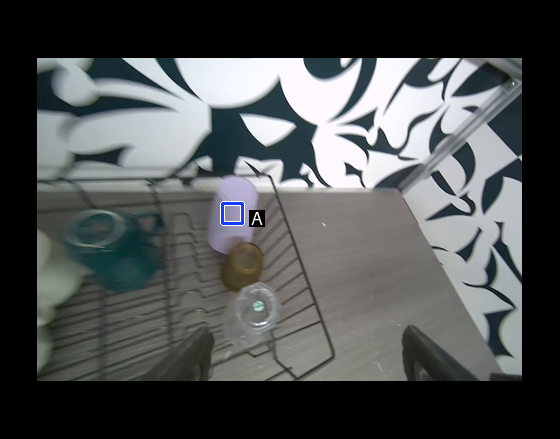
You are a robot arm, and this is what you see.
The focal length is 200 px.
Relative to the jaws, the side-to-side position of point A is 0.11 metres to the left.
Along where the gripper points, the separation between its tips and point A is 0.22 metres.
